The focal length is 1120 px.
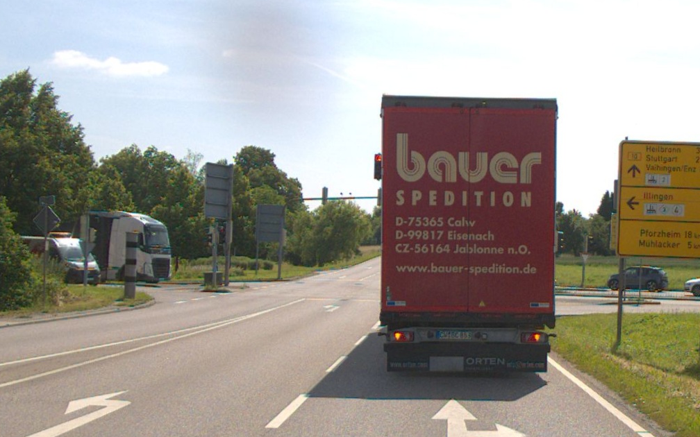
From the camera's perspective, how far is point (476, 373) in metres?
16.6

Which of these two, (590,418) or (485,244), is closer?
(590,418)

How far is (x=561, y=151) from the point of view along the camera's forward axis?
15.7m

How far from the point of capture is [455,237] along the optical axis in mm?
16153

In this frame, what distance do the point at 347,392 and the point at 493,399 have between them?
1878mm

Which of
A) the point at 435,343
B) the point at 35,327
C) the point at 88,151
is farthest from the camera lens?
the point at 88,151

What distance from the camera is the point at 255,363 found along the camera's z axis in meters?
18.0

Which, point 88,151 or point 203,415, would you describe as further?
point 88,151

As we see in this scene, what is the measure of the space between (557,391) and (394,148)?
4.07 meters

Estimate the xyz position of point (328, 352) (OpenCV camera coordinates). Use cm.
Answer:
(-39, 235, 2069)

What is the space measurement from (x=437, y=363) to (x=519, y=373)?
5.02ft

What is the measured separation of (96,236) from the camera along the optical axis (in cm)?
5396

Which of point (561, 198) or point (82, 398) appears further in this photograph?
point (561, 198)

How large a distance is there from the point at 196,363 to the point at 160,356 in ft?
4.75

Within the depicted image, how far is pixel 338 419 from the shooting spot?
11577mm

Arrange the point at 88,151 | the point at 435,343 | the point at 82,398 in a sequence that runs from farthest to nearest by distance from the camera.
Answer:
the point at 88,151 > the point at 435,343 > the point at 82,398

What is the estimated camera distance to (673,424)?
1125 centimetres

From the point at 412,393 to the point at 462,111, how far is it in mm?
4123

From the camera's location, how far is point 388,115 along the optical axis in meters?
16.1

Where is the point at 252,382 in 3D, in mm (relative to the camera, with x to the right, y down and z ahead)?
(-1302, 2096, 15164)

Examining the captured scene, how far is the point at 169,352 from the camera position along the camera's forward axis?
20.2 metres

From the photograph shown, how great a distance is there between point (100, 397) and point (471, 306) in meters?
5.43

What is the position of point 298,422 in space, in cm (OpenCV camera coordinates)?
(-51, 196, 1130)
